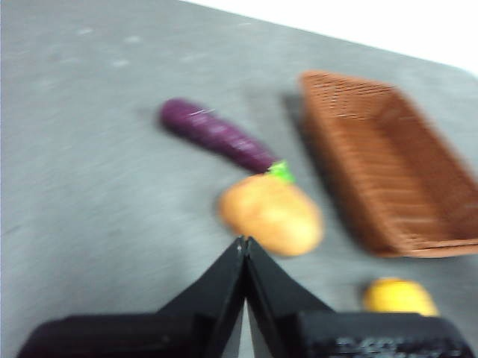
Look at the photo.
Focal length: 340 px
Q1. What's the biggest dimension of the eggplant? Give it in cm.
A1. 13.8 centimeters

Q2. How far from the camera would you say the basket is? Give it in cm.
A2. 47.3 centimeters

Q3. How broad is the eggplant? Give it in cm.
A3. 4.0 centimeters

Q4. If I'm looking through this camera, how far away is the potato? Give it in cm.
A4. 28.2 centimeters

